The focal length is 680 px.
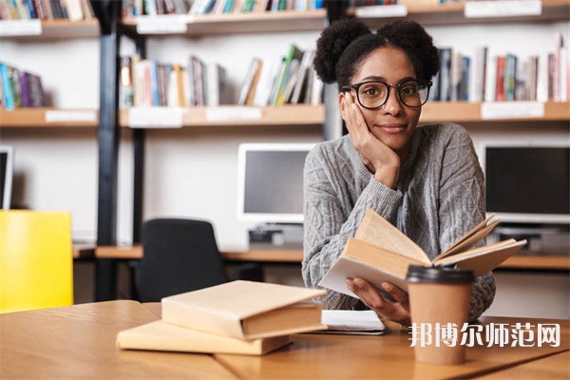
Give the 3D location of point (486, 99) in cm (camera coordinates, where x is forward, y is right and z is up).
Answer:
(296, 88, 39)

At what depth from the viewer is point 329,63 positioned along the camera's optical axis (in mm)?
1738

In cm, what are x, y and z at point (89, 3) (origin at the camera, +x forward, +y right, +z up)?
(319, -91, 87)

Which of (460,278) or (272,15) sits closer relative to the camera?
(460,278)

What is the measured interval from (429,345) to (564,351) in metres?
0.29

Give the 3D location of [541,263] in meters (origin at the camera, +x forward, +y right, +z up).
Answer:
(2.60, 0.98, -0.28)

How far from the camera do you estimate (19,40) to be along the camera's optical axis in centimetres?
364

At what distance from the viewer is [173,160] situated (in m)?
3.50

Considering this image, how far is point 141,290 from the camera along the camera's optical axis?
277cm

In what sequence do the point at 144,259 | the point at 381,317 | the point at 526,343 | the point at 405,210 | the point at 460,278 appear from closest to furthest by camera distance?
the point at 460,278 → the point at 526,343 → the point at 381,317 → the point at 405,210 → the point at 144,259

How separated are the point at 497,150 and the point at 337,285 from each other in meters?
2.15

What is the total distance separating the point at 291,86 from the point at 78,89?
4.01ft

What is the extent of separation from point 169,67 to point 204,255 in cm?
105

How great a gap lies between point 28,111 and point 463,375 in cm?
288

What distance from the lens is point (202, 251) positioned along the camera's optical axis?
2.63 m

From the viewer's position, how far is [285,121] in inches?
119

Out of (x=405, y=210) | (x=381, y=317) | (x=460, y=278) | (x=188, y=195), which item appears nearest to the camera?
(x=460, y=278)

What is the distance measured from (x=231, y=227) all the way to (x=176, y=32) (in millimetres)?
1004

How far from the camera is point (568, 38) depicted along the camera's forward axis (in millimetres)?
3109

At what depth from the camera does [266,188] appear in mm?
3170

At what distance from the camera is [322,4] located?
303cm

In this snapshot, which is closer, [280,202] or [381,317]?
[381,317]

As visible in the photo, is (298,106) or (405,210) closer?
(405,210)
